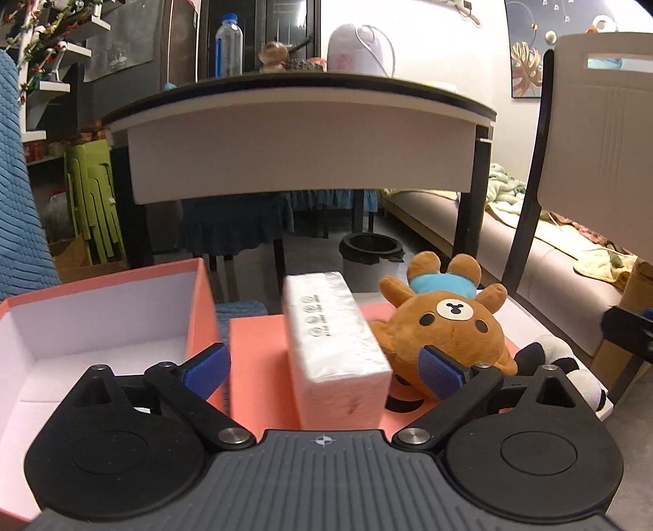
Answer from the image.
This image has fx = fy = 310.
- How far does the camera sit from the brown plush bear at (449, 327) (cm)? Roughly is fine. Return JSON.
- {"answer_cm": 23}
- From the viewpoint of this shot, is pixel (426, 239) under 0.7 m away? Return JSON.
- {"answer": false}
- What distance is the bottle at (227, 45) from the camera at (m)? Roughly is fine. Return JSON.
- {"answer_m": 0.50}
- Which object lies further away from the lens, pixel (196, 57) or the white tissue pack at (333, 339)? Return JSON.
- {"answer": "pixel (196, 57)"}
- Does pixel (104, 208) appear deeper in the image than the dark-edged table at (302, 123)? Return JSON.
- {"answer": true}
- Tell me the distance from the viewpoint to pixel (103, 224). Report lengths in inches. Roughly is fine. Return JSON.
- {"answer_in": 53}
